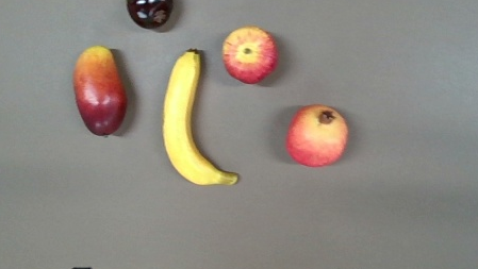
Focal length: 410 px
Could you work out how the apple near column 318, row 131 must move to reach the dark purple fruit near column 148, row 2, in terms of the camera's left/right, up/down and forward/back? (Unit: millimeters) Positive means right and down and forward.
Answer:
-211, -165, +34
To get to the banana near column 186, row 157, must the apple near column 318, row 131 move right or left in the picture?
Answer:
left
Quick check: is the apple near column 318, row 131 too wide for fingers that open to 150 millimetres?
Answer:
No.
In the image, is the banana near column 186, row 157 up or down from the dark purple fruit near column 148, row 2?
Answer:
down
